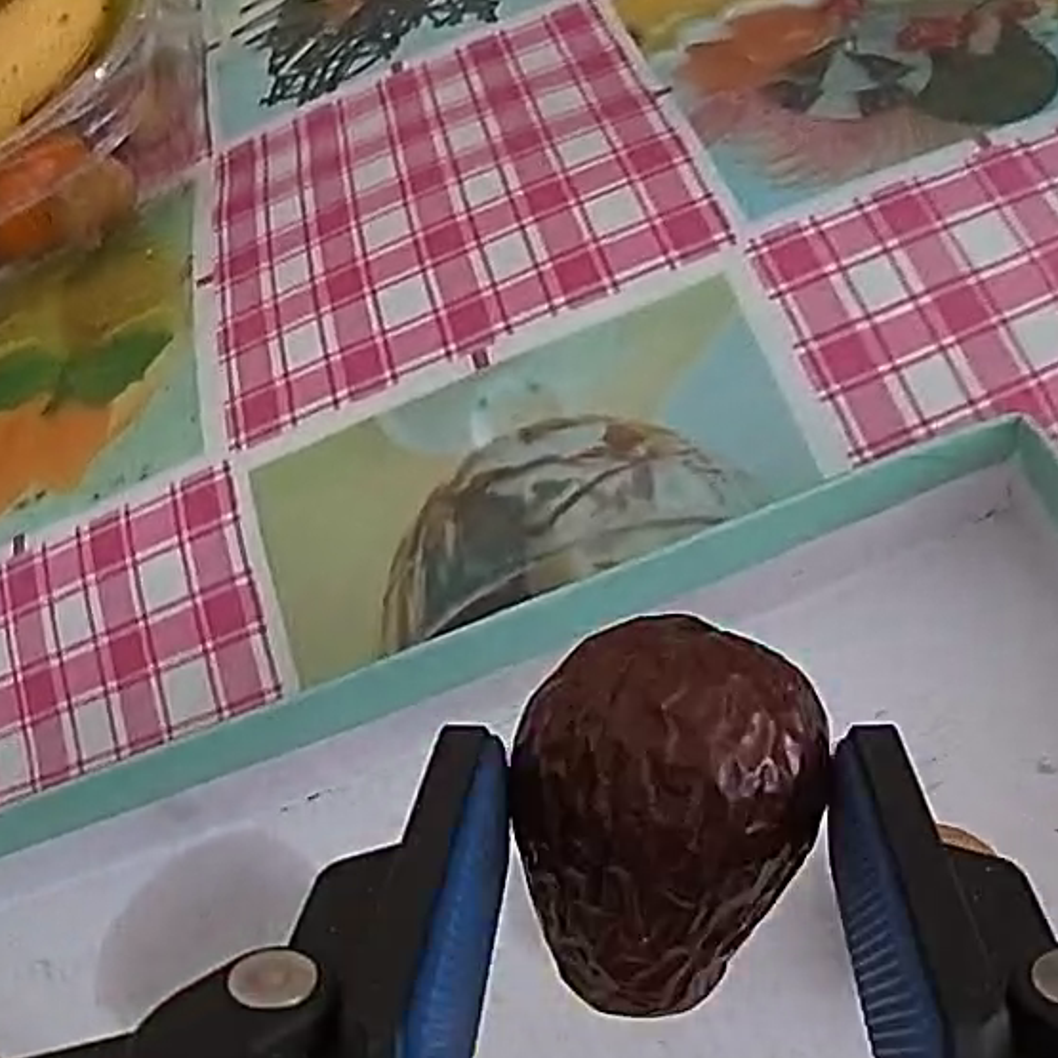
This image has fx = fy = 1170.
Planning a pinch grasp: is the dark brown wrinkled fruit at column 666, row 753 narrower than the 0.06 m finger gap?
yes

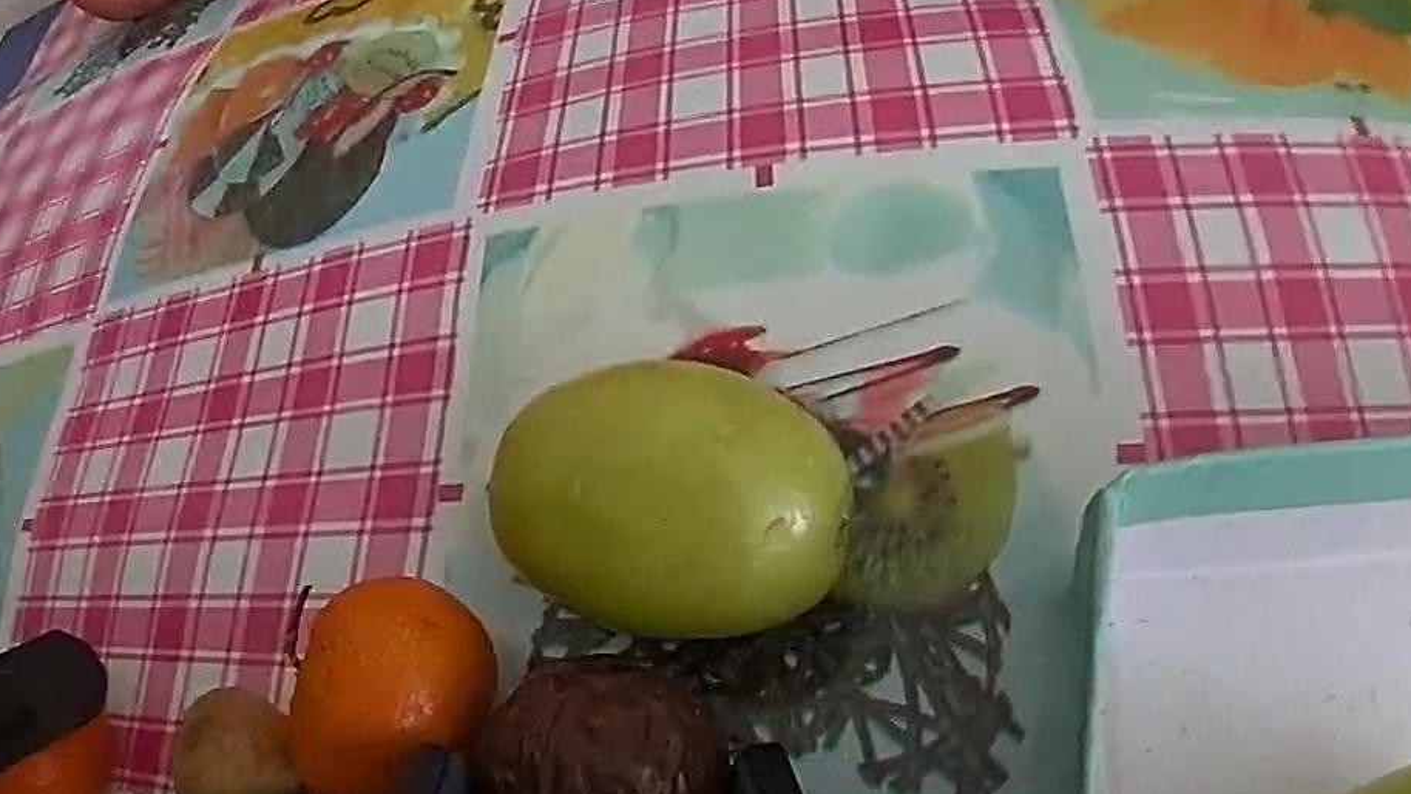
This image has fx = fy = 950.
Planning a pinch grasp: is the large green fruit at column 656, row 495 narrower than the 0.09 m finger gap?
yes

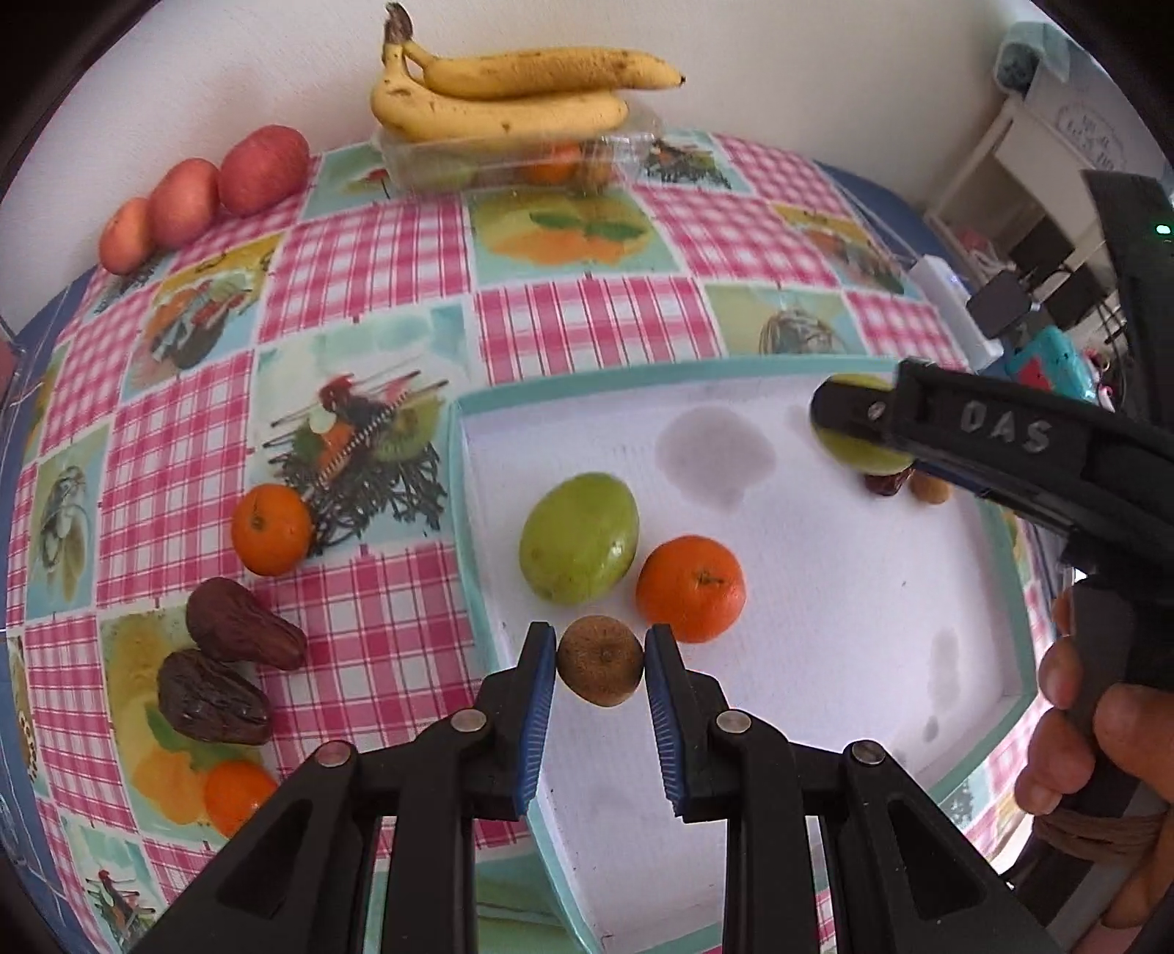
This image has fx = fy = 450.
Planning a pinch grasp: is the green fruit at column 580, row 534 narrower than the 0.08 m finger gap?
yes

